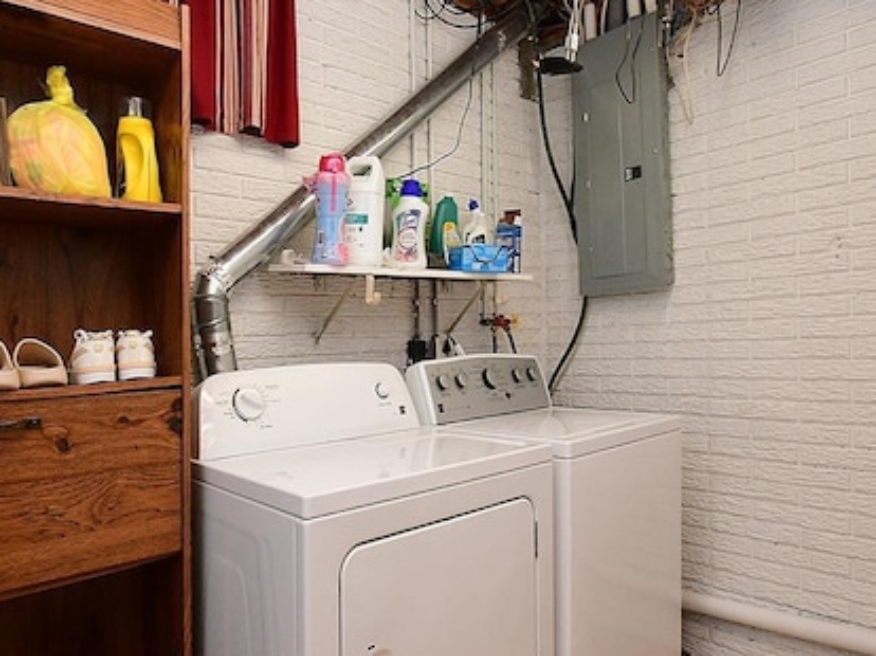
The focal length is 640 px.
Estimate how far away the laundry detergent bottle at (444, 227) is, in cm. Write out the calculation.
Edges: (447, 195), (442, 267)
Physical size ≈ 24.9 cm
Size in the image = √((447 - 442)² + (267 - 195)²) = 72 px
Distance = focal length · physical size / size in the image = 640 · 24.9 / 72 = 221.3 cm
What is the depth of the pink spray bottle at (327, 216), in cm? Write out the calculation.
Edges: (329, 152), (329, 265)
Physical size ≈ 31.7 cm
Size in the image = 265 - 152 = 113 px
Distance = focal length · physical size / size in the image = 640 · 31.7 / 113 = 179.5 cm
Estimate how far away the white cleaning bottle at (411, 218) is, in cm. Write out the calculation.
Edges: (411, 177), (408, 269)
Physical size ≈ 28.6 cm
Size in the image = √((411 - 408)² + (269 - 177)²) = 92 px
Distance = focal length · physical size / size in the image = 640 · 28.6 / 92 = 199.0 cm
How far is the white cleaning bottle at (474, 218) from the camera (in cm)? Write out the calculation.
Edges: (474, 198), (474, 244)
Physical size ≈ 16.0 cm
Size in the image = 244 - 198 = 46 px
Distance = focal length · physical size / size in the image = 640 · 16.0 / 46 = 222.6 cm
